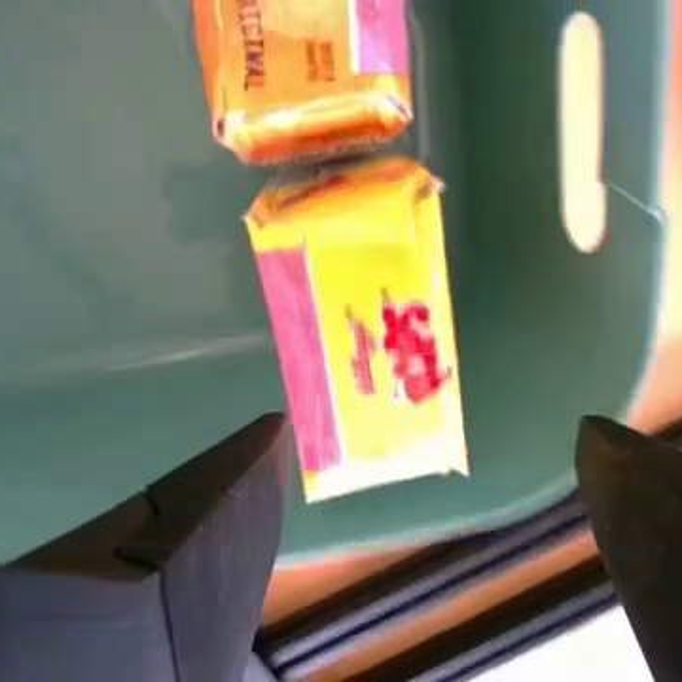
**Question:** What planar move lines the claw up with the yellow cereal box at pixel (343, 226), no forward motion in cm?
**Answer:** The move is 1.8cm to the left and 3.4cm up.

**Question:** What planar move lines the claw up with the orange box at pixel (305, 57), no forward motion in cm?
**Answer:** The move is 2.4cm to the left and 6.4cm up.

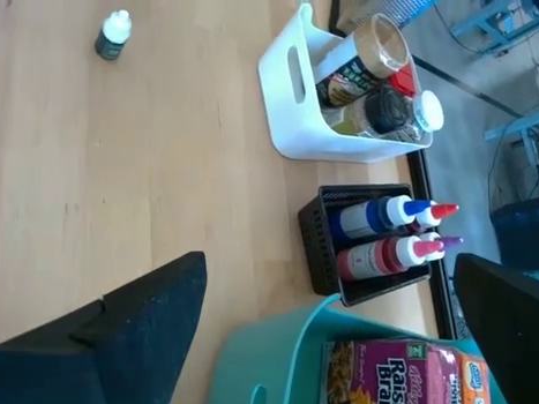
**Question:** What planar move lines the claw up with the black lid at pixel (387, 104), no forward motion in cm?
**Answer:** The move is 7.3cm to the right and 2.1cm up.

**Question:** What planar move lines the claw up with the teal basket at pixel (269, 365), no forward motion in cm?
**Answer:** The move is 2.9cm to the left and 11.4cm down.

